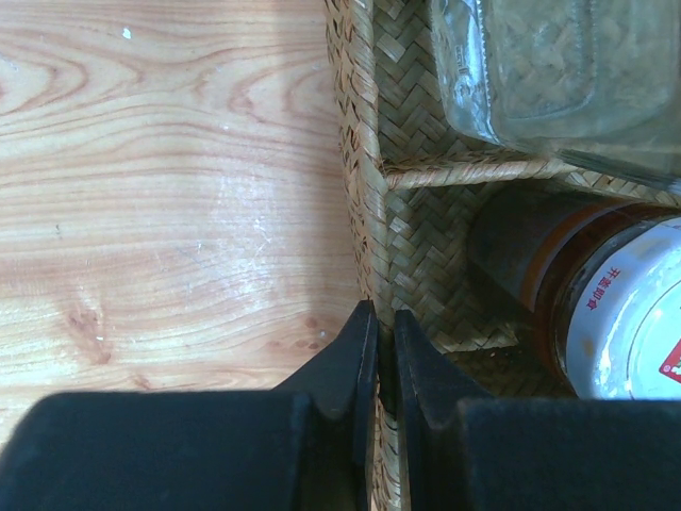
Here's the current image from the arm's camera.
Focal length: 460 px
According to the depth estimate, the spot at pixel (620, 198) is 12 cm from the camera.
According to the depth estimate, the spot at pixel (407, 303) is 19 cm from the camera.
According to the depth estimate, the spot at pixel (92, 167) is 18 cm from the camera.
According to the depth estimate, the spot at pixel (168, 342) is 20 cm from the camera.
